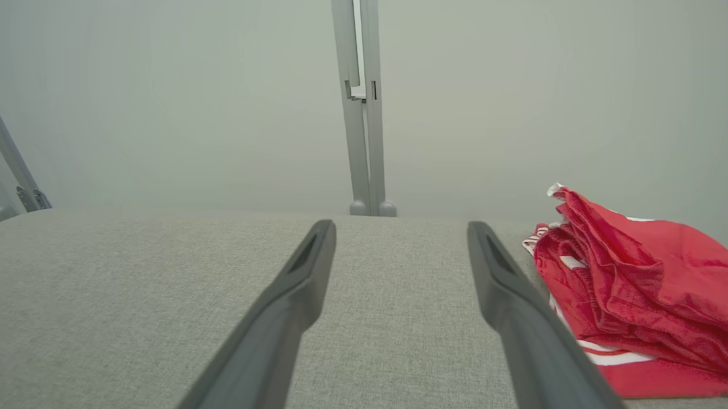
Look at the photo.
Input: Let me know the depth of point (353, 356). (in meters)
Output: 0.245 m from the camera.
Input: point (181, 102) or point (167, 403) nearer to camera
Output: Looks like point (167, 403).
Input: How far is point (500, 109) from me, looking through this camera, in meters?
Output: 0.604 m, roughly.
